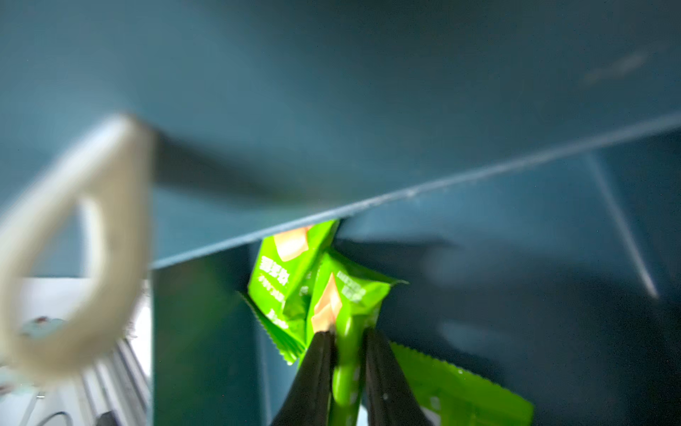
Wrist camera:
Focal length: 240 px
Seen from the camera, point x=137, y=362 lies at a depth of 12.5 inches.
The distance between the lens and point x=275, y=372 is 5.7 inches.
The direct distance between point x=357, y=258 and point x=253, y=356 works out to 3.4 inches.
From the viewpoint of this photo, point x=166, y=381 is 4.0 inches away.
